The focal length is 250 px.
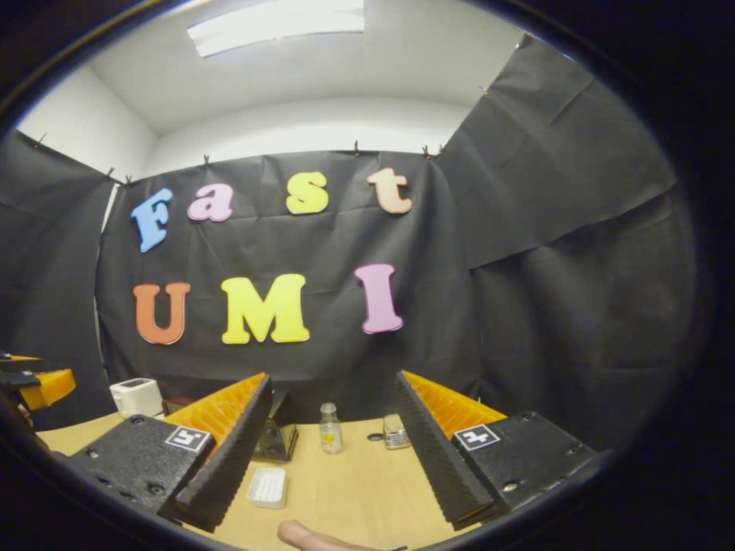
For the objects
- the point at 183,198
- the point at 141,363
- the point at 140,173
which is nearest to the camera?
the point at 141,363

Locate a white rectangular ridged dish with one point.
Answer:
(268, 487)

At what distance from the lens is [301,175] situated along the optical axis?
1.055 m

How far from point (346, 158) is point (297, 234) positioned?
54.3 centimetres

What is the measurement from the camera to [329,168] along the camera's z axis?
109.7 cm

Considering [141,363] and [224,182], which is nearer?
[141,363]

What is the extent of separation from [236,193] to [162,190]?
442mm

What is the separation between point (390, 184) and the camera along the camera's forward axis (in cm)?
112.4

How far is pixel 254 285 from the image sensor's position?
90.4cm

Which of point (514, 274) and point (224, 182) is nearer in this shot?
point (514, 274)

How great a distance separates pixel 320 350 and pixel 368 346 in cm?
18.6

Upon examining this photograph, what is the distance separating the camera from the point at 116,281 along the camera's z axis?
2.247 ft

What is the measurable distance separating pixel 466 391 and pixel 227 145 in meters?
2.123

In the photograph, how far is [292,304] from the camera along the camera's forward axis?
0.913m

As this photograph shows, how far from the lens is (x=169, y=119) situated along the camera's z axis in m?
1.228

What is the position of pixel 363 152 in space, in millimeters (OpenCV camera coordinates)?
(3, -738, 1165)

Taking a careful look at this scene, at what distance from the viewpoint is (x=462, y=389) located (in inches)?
35.15

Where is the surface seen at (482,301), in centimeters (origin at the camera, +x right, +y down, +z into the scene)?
(48.5, 11.9, 94.8)
